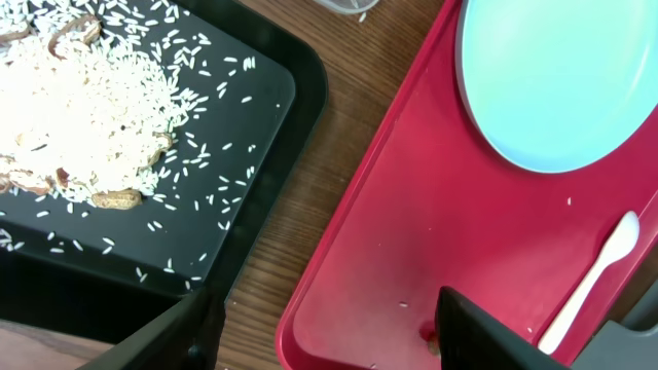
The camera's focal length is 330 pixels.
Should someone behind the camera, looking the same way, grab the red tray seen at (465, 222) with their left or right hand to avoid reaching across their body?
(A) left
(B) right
B
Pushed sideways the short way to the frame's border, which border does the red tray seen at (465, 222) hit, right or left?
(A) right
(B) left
A
